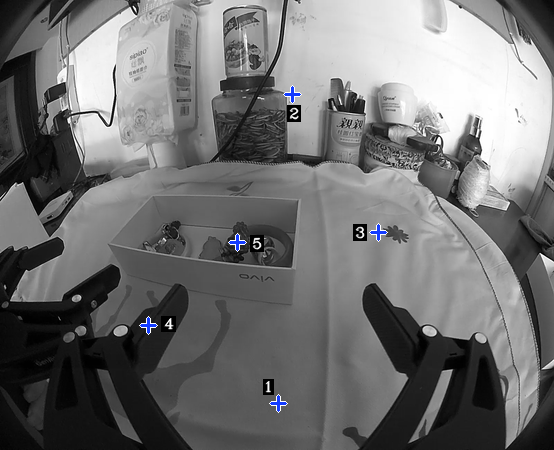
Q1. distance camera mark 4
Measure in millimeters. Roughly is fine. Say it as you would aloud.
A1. sixty-three millimetres

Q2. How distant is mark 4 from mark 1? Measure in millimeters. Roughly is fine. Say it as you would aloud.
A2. one hundred six millimetres

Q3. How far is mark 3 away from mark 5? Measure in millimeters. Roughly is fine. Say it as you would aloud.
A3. one hundred sixty-seven millimetres

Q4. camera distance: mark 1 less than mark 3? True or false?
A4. true

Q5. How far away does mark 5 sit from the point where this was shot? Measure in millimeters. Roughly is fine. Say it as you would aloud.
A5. two hundred millimetres

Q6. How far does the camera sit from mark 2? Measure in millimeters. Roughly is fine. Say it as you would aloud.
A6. three hundred twenty-three millimetres

